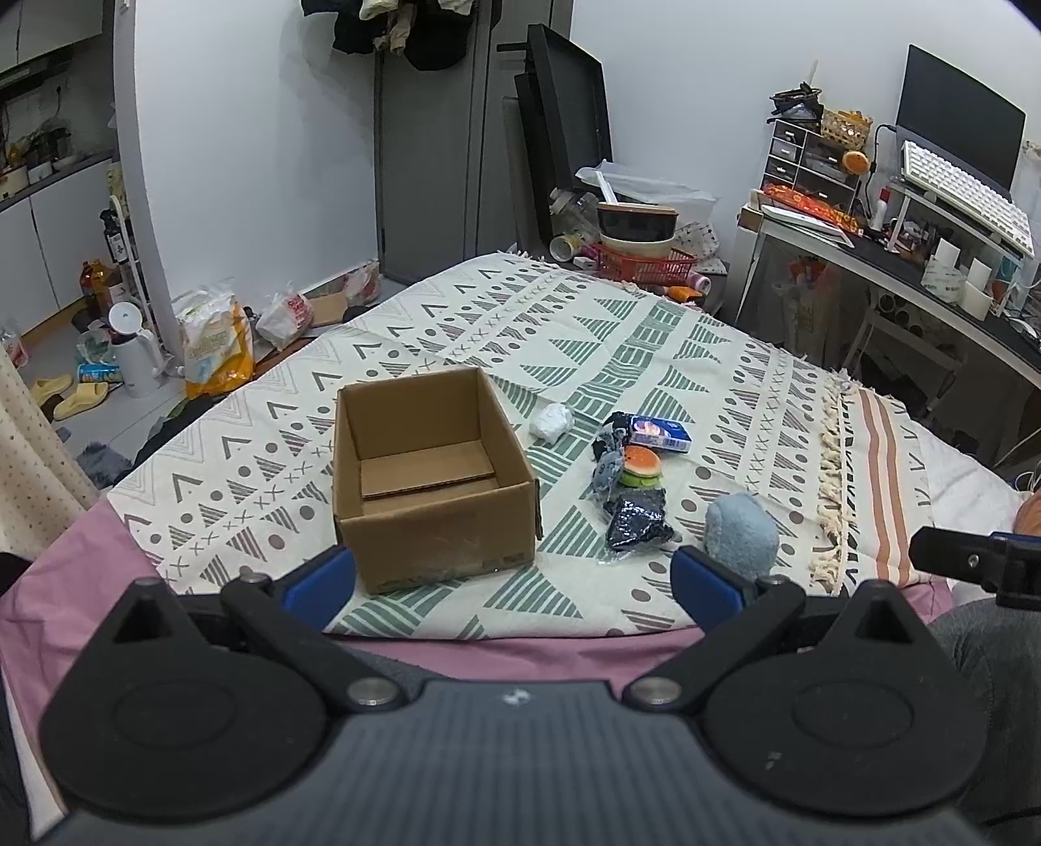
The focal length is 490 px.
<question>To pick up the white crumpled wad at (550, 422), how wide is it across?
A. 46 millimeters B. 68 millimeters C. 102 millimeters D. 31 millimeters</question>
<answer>A</answer>
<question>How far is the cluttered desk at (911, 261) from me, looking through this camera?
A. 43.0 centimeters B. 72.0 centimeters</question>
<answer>B</answer>
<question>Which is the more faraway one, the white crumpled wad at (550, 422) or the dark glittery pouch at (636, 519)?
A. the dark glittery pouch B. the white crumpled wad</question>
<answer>B</answer>
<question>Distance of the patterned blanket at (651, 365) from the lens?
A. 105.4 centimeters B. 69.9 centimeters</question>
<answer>B</answer>
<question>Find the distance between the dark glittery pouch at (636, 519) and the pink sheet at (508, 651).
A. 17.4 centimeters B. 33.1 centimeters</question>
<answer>A</answer>
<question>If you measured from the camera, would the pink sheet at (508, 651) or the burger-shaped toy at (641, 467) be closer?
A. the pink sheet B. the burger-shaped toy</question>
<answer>A</answer>
